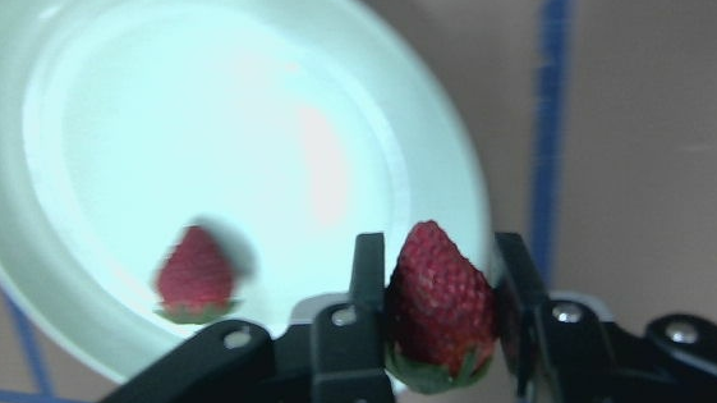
The strawberry at pixel (436, 301) sits 14 centimeters from the camera.
